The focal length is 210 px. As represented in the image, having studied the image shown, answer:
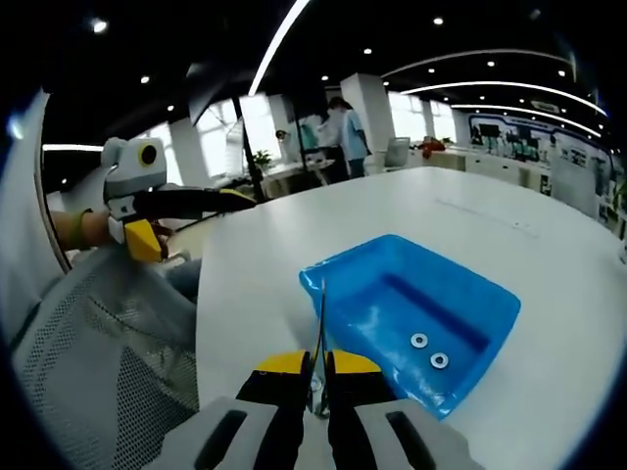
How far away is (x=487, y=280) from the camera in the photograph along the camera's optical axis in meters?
0.125

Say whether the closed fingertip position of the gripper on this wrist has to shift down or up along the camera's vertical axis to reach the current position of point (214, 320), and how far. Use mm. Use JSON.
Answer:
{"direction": "down", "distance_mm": 24}

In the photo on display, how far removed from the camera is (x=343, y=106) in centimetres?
187.2

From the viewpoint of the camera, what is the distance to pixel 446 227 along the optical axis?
327mm

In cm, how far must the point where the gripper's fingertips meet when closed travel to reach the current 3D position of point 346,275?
9.8

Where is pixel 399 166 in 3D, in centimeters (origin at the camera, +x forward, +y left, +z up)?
(185.0, -84.1, 84.7)

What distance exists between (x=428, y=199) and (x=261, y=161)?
2.750 meters

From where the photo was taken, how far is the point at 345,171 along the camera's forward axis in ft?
7.822

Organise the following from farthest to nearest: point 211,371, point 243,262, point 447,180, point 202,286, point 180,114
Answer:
point 180,114, point 447,180, point 243,262, point 202,286, point 211,371

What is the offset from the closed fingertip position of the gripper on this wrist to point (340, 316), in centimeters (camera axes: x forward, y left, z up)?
(1.8, -1.4, 1.4)

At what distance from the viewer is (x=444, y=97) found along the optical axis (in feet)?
12.481

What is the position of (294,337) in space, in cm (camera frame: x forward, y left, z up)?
(18.8, 2.1, -8.4)

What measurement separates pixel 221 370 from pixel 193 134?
4365 millimetres

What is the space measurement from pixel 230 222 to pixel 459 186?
768 mm

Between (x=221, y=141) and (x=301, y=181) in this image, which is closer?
(x=301, y=181)

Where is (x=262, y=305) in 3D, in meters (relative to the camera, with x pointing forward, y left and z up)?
(0.239, 0.066, -0.066)

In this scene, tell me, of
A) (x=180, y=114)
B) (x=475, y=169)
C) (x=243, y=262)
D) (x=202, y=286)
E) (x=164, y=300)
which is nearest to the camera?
(x=164, y=300)

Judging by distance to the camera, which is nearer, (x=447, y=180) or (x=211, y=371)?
(x=211, y=371)

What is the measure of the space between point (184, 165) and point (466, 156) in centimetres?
463.0

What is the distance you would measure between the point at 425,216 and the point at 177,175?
14.103ft

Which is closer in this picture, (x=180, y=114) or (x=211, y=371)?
(x=211, y=371)

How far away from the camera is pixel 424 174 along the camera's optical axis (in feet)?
2.567

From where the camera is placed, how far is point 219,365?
0.163 metres

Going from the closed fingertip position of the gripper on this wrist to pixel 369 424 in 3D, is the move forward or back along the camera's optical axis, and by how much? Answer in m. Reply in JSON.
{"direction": "back", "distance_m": 0.082}

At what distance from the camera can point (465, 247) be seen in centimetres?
26.1

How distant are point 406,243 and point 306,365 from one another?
0.167m

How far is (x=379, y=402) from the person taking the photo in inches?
2.11
